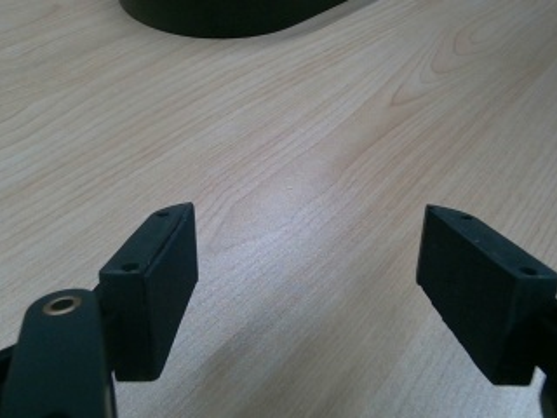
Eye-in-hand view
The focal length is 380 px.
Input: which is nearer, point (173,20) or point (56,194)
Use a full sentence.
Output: In this photo, of point (173,20) and point (56,194), the one closer to the camera is point (56,194).
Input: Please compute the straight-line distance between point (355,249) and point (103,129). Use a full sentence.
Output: The 3D distance between point (355,249) and point (103,129) comes to 13.0cm.
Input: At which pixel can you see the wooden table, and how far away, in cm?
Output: (295,131), 18.6cm
